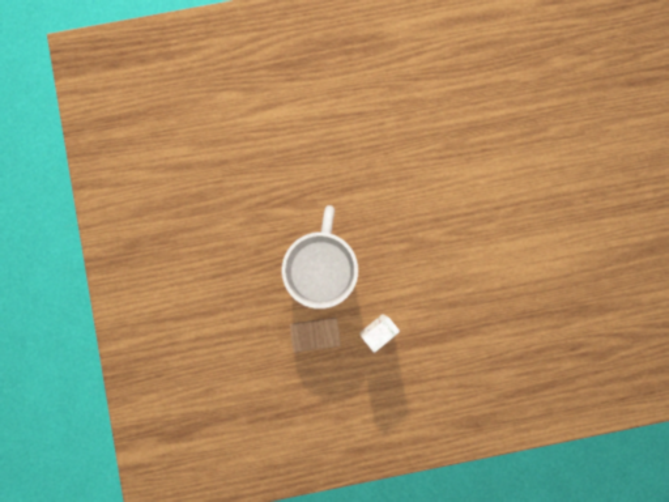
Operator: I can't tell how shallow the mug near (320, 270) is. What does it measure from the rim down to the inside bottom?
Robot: 0.06 m
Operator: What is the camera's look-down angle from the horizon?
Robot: 86 degrees
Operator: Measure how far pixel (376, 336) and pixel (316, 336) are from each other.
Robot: 0.08 m
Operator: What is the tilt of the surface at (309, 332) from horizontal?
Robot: 0 degrees
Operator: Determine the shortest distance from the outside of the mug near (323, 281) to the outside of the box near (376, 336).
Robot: 0.04 m
